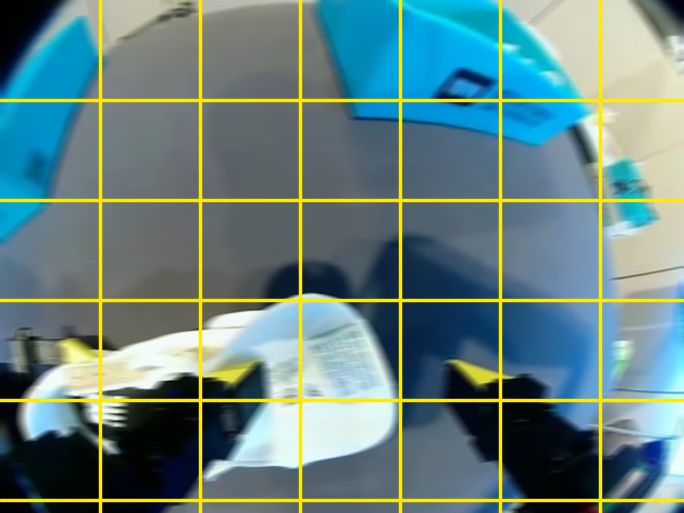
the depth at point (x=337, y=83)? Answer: Approximately 0.250 m.
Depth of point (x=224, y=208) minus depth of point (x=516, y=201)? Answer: Approximately -0.087 m.
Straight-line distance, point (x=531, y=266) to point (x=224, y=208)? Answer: Roughly 0.365 m.
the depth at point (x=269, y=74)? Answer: About 0.232 m.
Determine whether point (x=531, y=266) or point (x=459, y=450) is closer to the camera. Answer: Point (x=459, y=450) is the nearer one.
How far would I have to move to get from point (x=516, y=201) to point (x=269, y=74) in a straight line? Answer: I get 0.356 m.
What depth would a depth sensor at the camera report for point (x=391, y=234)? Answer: Somewhere near 0.228 m.
